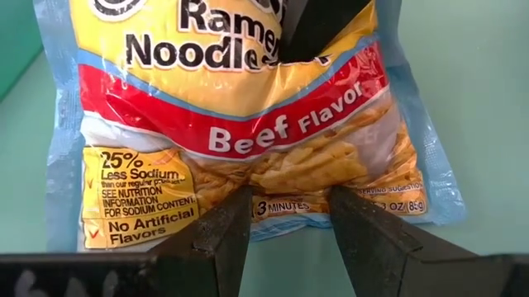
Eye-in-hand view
Report the horizontal and vertical correction that brings the gripper in line with the multicoloured pack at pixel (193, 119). Roughly is fine.

32 millimetres to the left and 37 millimetres up.

How far off is the multicoloured pack from whoever took this picture? Roughly is fine.

81 millimetres from the camera.

